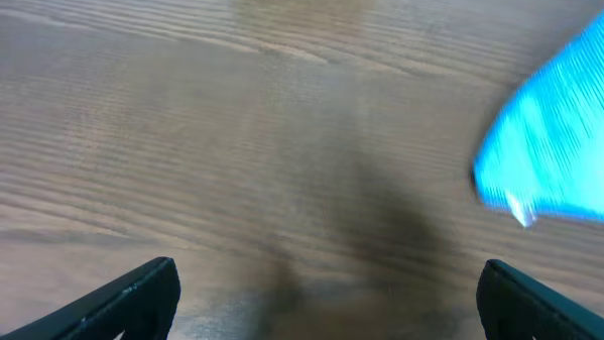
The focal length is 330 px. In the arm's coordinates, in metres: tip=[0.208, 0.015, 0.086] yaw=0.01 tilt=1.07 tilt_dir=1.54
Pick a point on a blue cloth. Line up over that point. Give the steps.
Blue cloth: pixel (542, 177)
Spot straight below the gripper: (310, 325)
Gap right in the picture ≈ 0.155 m
Gap up in the picture ≈ 0.090 m
Picture right, in the arm's axes = (cos(yaw), sin(yaw)) = (cos(0.01), sin(0.01)) = (1.000, 0.010)
Picture up, in the arm's axes = (-sin(yaw), cos(yaw)) = (-0.010, 1.000)
Move = gap right × picture right + gap up × picture up = 0.155 × (1.000, 0.010) + 0.090 × (-0.010, 1.000) = (0.154, 0.092) m
New position = tip + move = (0.208, 0.015) + (0.154, 0.092) = (0.362, 0.107) m
Length of the move = √(0.154² + 0.092²) = 0.179 m
Lined up before the move (within 0.02 m)? 0.179 ≥ 0.02, so no
